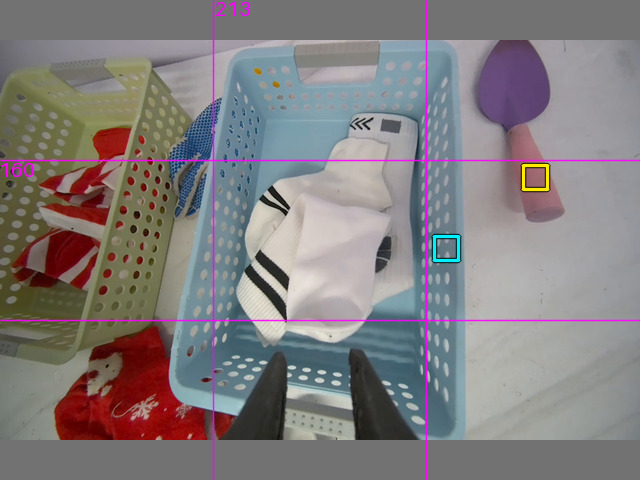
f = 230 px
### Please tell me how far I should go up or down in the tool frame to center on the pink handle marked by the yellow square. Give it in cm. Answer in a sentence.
Offset is 3.9 cm up.

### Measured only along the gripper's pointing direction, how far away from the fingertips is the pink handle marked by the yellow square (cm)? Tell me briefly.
Looks like 15.2 cm.

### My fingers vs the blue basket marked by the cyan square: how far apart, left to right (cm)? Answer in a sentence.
That's 10.1 cm to the right.

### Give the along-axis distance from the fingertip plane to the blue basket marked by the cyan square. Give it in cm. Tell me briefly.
9.1 cm more.

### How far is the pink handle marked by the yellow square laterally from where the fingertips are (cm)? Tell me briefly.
Close to 20.6 cm to the right.

